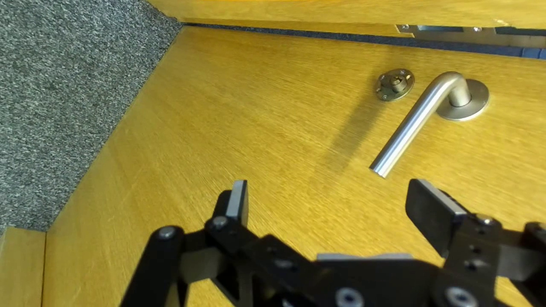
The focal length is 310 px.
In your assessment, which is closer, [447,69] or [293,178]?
[447,69]

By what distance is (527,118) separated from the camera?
0.929 feet

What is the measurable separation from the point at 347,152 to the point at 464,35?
0.596 feet

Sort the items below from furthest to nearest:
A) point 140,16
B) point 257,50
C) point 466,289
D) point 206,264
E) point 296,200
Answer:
point 140,16 → point 257,50 → point 296,200 → point 206,264 → point 466,289

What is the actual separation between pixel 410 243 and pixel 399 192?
53mm

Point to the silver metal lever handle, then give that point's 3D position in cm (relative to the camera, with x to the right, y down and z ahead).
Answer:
(412, 121), at (12.9, -3.1, 28.9)

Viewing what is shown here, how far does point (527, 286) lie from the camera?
115mm

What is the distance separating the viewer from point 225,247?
0.102 metres

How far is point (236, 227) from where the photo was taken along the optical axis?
0.366 feet

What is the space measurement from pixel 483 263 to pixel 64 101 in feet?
3.948

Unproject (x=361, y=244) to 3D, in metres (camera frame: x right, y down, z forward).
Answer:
(0.095, 0.097, 0.336)

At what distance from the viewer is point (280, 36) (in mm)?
642

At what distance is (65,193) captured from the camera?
1.119m

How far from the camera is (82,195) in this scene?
1.040m

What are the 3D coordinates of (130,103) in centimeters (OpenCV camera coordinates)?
(-52.1, -18.8, 113.0)

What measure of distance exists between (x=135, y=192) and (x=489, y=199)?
0.731 meters

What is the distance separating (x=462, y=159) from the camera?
11.97 inches

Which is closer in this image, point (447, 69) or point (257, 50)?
point (447, 69)
